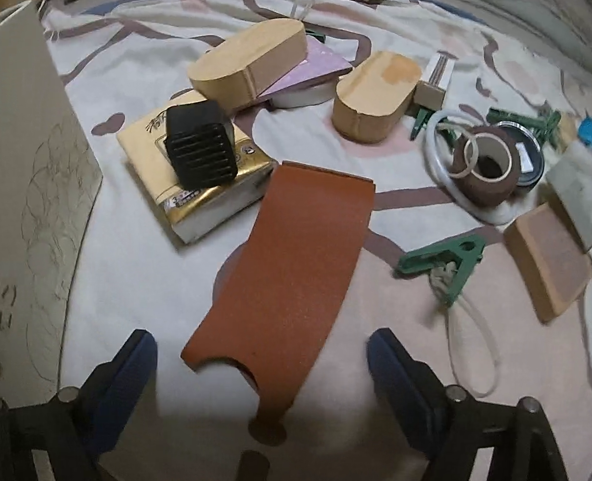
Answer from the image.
<question>I want to know how far the glossy gold-foil tissue pack located at [218, 205] is from the matt black ribbed plastic cube located at [200, 149].</question>
<answer>2.6 cm</answer>
<question>Which is at less depth: point [414, 110] or point [238, 273]?</question>
<answer>Point [238, 273]</answer>
<question>I need to know which of the matt black ribbed plastic cube located at [200, 149] and point [455, 101] is farther from the camera.</question>
<answer>Point [455, 101]</answer>
